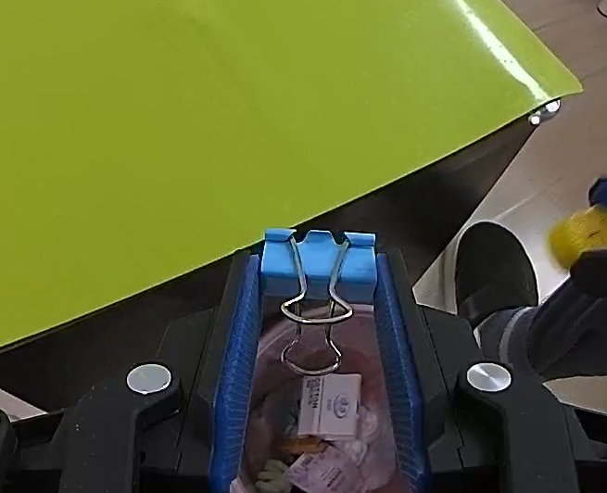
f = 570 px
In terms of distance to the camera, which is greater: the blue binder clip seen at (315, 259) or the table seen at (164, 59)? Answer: the table
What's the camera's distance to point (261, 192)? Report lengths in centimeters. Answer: 29.8 cm
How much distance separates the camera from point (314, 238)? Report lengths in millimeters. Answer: 129 mm
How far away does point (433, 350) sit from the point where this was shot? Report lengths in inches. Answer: 3.6 in
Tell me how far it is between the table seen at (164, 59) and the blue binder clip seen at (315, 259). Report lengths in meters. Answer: 0.248 m
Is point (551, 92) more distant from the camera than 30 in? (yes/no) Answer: no
